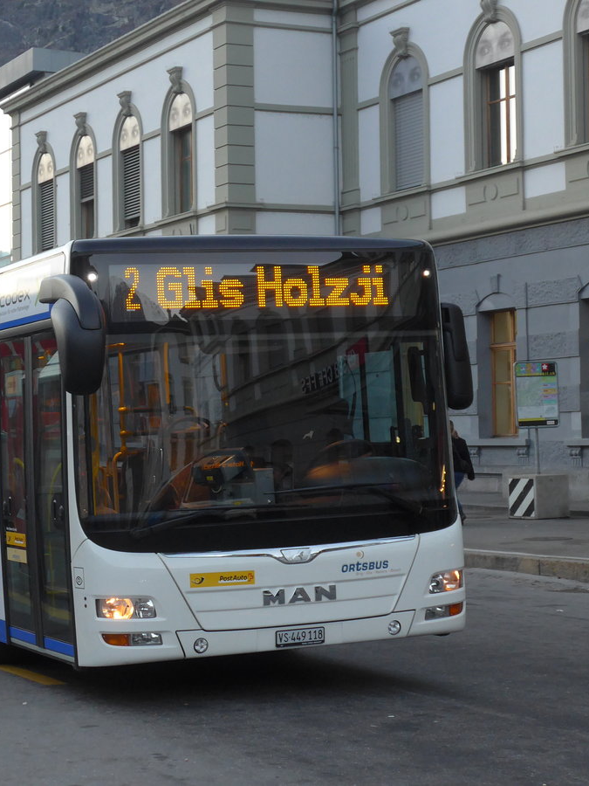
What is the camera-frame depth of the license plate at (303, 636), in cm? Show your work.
Edges: (275, 640), (325, 635)
Actual span across the line of sight ≈ 29.1 cm
Span in pixels = √((325 - 275)² + (640 - 635)²) = 50 px
Focal length ≈ 1780 px
Depth = focal length × actual span / span in pixels = 1780 × 29.1 / 50 = 1036.0 cm
